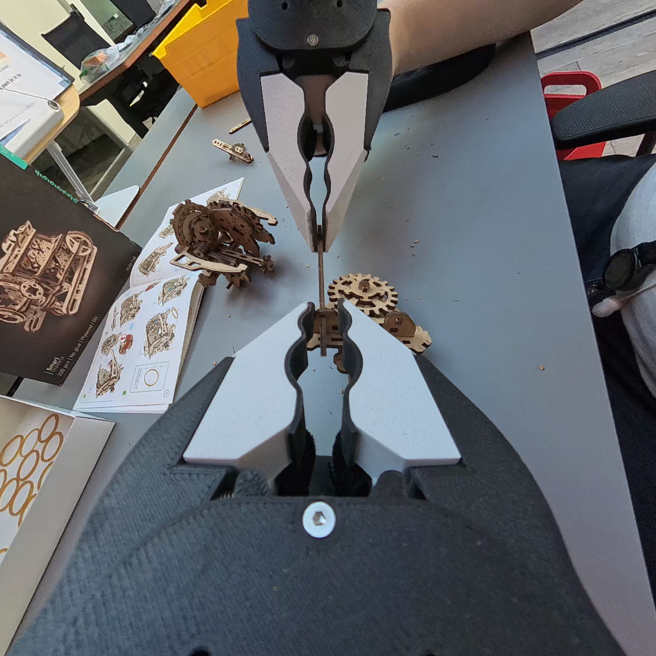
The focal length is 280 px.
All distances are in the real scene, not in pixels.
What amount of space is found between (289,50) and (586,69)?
179.4 cm

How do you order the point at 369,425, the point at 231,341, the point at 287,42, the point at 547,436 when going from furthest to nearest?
the point at 231,341 → the point at 287,42 → the point at 547,436 → the point at 369,425

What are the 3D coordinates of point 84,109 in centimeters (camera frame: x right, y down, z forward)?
(-312.0, -279.2, 352.2)

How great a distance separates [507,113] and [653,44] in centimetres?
173.1

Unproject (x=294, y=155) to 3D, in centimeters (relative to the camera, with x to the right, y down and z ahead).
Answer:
(-2.0, -10.5, 16.7)

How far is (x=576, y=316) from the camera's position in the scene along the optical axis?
14.6 centimetres

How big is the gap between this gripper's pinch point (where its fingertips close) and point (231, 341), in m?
0.124

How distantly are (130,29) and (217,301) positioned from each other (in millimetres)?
6577

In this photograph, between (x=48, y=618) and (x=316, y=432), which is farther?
(x=316, y=432)

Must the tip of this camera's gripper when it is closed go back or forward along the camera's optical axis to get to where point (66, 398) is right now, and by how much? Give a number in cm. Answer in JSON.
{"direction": "forward", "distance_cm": 14.9}

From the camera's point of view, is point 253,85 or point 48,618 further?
point 253,85

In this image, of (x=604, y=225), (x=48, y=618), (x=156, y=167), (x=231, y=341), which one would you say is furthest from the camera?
(x=156, y=167)

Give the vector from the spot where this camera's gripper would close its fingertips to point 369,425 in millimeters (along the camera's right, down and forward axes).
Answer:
(11, 40, -81)

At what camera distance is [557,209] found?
0.580ft

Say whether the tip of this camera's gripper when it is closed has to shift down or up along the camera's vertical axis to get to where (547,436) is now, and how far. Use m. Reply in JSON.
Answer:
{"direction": "down", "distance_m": 0.066}

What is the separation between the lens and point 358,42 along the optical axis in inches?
6.15

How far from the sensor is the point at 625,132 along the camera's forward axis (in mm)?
318

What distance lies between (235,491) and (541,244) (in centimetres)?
20.8

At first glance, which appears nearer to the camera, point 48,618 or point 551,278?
point 48,618

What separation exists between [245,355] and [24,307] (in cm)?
34.3

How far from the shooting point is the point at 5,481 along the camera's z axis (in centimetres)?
27.6

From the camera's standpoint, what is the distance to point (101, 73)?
1.794 m

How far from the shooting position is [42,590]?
202 mm

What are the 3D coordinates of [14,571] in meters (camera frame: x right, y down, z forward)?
(-0.219, 0.170, 0.192)

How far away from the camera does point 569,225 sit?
0.555ft

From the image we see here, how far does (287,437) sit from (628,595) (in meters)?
0.142

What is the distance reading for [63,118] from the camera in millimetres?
409
